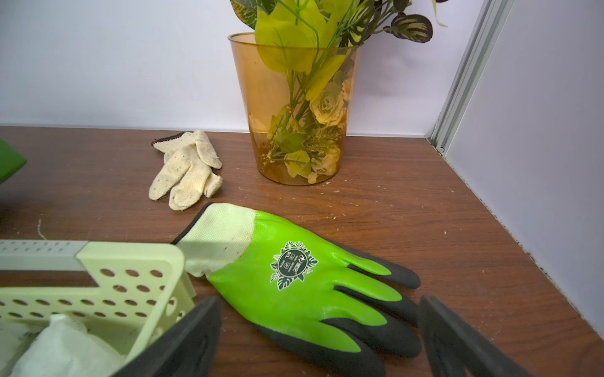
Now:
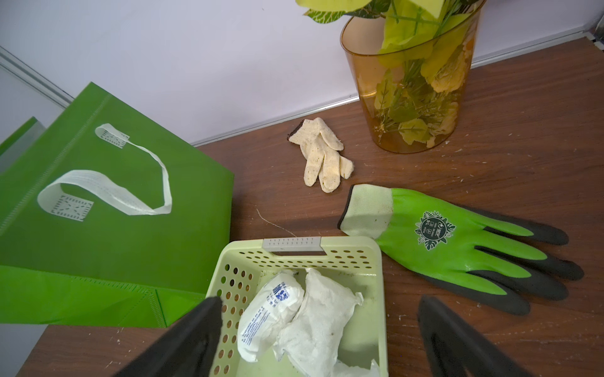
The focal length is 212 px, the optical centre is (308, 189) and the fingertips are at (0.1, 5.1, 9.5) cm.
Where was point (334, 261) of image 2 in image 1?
[115, 299]
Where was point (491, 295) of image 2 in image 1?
[343, 354]
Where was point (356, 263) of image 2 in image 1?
[156, 303]
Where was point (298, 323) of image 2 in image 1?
out of view
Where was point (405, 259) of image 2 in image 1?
[246, 304]
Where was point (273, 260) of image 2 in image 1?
out of view
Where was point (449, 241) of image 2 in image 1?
[306, 279]
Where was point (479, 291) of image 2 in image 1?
[330, 348]
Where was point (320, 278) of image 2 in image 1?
[67, 336]
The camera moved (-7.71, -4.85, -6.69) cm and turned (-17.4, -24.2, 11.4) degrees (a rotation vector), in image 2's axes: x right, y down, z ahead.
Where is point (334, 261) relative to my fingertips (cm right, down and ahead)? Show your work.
In image 1: (115, 299)
Lens distortion: small
With the camera's turn undone = (115, 299) rotated by (17.4, 24.2, -11.4) degrees = (260, 230)
Shift in x = 260 - 334 = -74 px
Pixels from centre = 260 - 308 = -48 px
Depth = (focal length * move right - pixels from centre * move ahead) / shift = (212 * (-7.71) - (-48) * (-6.69)) / (-74) = (-1634.52 - 321.12) / (-74) = -1955.64 / (-74) = 26.4 cm
Right of the camera ~ 3.2 cm
Down from the camera ~ 8.4 cm
Offset = (right, down, depth) - fingertips = (3.2, 8.4, 26.4) - (0.1, 5.1, 9.5) = (3.1, 3.3, 16.9) cm
Would the fingertips close on that exact spot? no
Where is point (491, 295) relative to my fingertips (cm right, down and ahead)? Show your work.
In image 1: (343, 354)
Lens distortion: small
With the camera's turn undone = (343, 354) rotated by (17.4, 24.2, -11.4) degrees = (461, 270)
Shift in x = 461 - 491 = -30 px
Pixels from centre = 461 - 308 = 153 px
Depth = (focal length * move right - pixels from centre * move ahead) / shift = (212 * (-7.71) - 153 * (-6.69)) / (-30) = (-1634.52 - (-1023.57)) / (-30) = -610.95 / (-30) = 20.4 cm
Right of the camera ~ 17.6 cm
Down from the camera ~ 9.6 cm
Offset = (right, down, depth) - fingertips = (17.6, 9.6, 20.4) - (0.1, 5.1, 9.5) = (17.5, 4.5, 10.9) cm
Would the fingertips close on that exact spot? no
